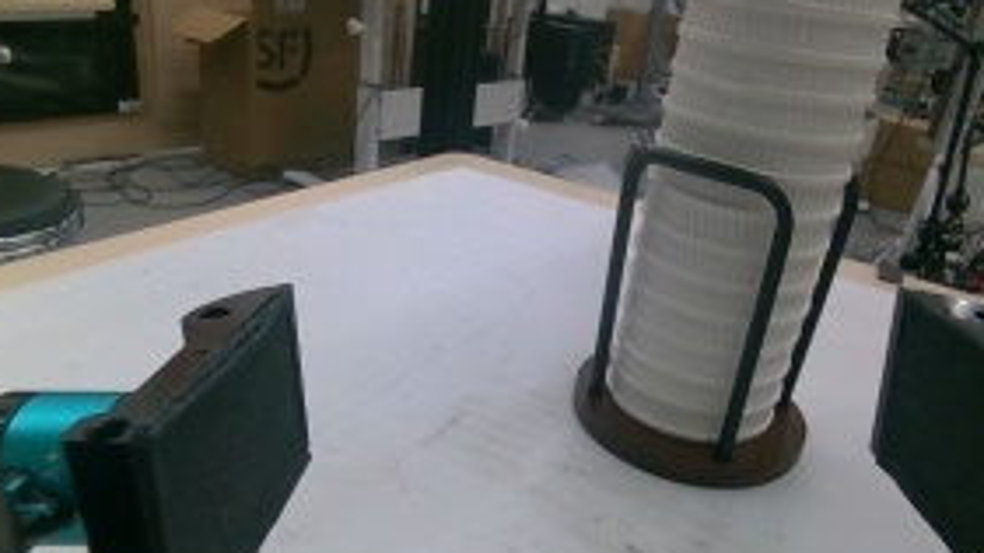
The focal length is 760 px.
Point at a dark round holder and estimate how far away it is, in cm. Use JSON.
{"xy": [726, 463], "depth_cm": 31.2}
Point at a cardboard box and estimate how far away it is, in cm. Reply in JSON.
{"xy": [278, 68], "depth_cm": 245.4}
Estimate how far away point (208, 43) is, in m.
2.47
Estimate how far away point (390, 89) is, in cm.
231.2
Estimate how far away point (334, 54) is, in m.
2.57
